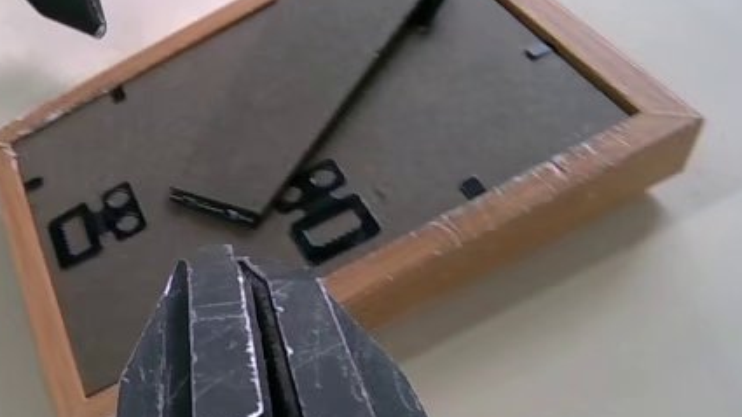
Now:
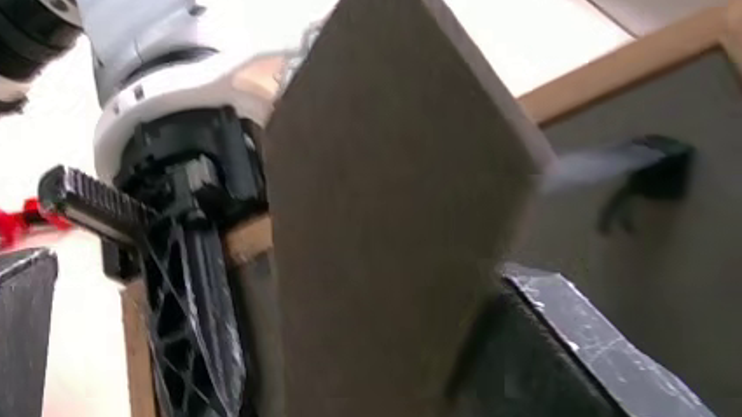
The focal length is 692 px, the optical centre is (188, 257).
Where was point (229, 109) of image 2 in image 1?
out of view
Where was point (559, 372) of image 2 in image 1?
on the gripper
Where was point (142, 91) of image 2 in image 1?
out of view
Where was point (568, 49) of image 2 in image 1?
out of view
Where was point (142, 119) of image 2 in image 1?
out of view
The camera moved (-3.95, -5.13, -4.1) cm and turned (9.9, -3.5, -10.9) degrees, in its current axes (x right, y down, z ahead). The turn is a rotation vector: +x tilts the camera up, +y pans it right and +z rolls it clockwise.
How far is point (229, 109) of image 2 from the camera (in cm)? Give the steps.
Same point in image 1: out of view, so can't triangulate
Depth by eye ≈ 19.9 cm
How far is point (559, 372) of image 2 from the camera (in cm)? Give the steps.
Same point in image 1: it moves with the camera, so can't triangulate
Depth by eye ≈ 6.7 cm
